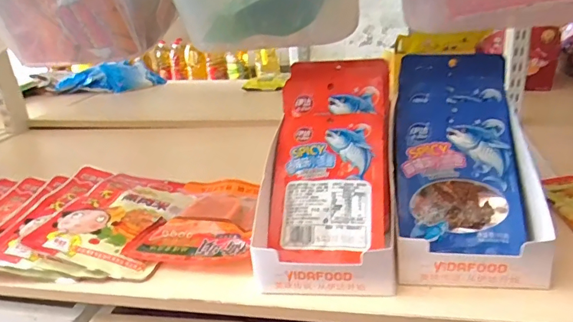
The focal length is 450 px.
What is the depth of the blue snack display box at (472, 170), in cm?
44.2
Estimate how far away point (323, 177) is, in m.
0.425
